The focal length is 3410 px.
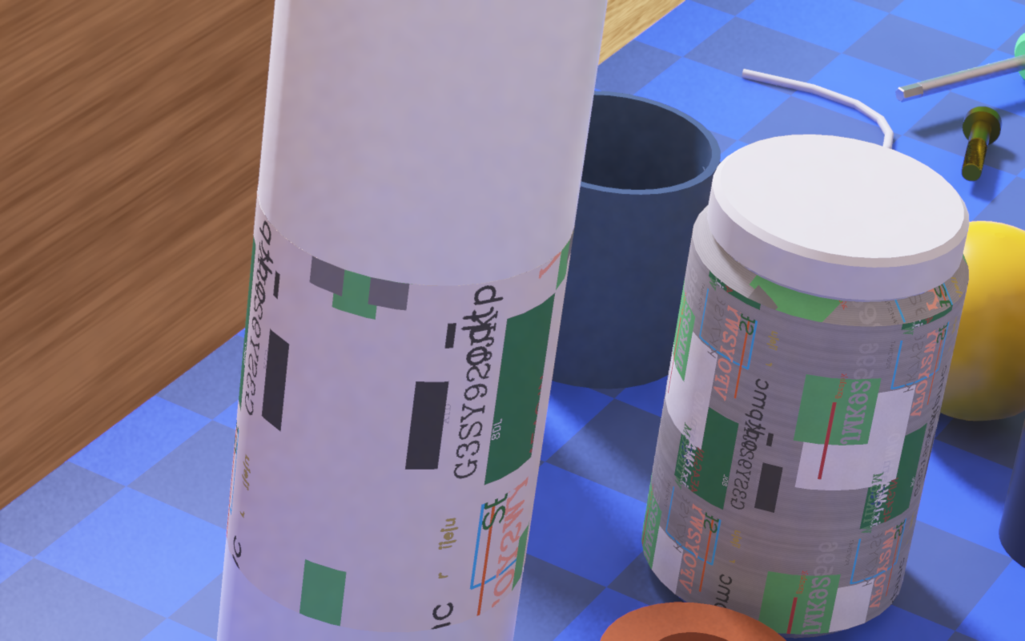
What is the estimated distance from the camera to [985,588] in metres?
1.088

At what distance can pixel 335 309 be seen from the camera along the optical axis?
914 mm

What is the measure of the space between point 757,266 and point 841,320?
0.029 meters

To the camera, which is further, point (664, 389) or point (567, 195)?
point (664, 389)

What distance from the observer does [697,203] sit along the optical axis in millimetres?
1140

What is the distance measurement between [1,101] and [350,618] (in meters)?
0.606

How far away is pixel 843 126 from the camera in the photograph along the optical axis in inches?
53.14

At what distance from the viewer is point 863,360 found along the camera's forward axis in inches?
39.13

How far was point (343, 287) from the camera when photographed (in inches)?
35.79

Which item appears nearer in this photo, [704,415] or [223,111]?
[704,415]

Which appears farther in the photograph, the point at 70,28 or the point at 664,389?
the point at 70,28

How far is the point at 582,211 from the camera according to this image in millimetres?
1128

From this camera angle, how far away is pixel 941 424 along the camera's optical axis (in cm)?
116.9

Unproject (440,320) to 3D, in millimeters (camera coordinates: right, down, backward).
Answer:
(-19, 0, -911)

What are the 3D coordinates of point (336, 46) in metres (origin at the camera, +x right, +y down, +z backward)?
(-0.045, -0.070, -0.878)

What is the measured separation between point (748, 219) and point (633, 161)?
20.4 centimetres

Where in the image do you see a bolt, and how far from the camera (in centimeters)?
(978, 138), 133.0 centimeters

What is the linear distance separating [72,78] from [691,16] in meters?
0.311
